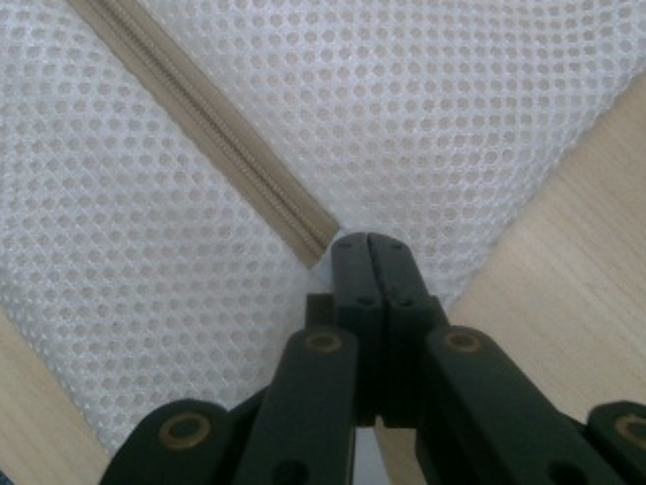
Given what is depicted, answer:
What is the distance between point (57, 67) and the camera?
0.367ft

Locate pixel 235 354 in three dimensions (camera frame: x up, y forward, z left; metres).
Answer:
(-0.026, 0.103, 0.020)

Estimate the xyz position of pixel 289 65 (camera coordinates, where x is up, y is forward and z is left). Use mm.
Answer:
(45, 112, 8)

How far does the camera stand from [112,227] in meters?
0.11

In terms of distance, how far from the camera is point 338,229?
0.11m

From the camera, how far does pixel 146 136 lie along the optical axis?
0.368 feet

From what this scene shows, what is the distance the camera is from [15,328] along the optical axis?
0.12 metres

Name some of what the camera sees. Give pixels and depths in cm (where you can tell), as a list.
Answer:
- mesh (465, 112)
- zipper (225, 132): 11.3 cm

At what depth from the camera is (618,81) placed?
10.9 cm

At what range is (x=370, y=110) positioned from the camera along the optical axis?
11.1 cm

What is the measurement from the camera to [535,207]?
4.53 inches

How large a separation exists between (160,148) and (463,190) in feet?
0.25

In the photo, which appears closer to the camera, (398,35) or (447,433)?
(447,433)

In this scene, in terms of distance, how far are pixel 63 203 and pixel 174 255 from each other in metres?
0.03

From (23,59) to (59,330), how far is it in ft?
0.23

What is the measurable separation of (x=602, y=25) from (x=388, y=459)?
0.391 feet

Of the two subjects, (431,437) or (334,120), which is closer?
(431,437)
